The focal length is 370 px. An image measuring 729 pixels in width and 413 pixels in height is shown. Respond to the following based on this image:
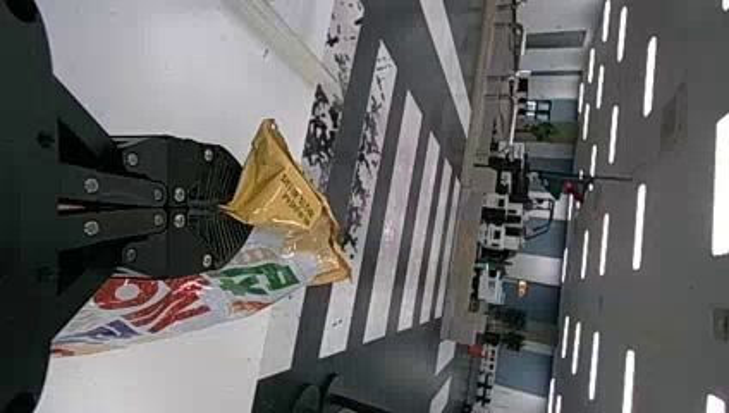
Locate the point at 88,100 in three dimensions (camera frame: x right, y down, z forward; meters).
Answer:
(-0.254, -0.094, 0.333)

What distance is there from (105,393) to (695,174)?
5.11 meters

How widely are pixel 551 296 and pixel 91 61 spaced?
14.63 metres

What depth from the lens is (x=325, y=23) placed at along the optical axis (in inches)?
26.60

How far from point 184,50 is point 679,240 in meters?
5.15

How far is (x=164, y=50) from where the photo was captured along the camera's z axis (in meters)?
0.39

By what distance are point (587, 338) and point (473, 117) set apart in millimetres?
5548

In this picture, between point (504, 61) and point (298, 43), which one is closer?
point (298, 43)

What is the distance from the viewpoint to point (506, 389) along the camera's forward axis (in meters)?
13.04

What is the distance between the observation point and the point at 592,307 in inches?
315.19

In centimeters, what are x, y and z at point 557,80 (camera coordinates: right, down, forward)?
(662.5, -441.4, 1311.7)

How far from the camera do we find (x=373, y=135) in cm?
280.5

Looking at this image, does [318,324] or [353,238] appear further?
[353,238]

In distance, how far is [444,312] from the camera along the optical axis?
20.746ft

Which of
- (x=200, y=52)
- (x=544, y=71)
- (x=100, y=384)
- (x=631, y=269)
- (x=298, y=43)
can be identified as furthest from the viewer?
(x=544, y=71)

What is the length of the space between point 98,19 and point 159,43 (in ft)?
0.19

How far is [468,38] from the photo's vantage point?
225.84 inches

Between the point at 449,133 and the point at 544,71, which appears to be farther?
the point at 544,71

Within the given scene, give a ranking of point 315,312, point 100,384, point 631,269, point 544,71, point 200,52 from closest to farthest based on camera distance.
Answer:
point 100,384 < point 200,52 < point 315,312 < point 631,269 < point 544,71

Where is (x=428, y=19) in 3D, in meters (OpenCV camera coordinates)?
(0.593, -1.875, 3.765)

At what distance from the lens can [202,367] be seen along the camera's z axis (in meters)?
0.48

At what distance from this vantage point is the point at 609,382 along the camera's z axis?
238.04 inches

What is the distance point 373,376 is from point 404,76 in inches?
106.83
